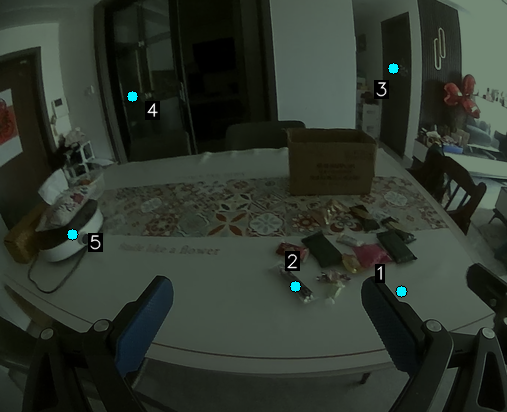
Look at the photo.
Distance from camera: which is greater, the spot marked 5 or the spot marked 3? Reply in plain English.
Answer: Between the spot marked 5 and the spot marked 3, the one lying at greater depth is the spot marked 3.
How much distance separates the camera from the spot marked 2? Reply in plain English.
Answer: The distance from the camera to the spot marked 2 is 13.8 inches.
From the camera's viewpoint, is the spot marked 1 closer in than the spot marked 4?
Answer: Yes.
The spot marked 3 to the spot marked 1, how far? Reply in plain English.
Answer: Going straight from the spot marked 3 to the spot marked 1 covers 139.1 inches.
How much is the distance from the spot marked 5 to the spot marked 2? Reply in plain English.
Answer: A straight line from the spot marked 5 to the spot marked 2 would be 22.1 inches long.
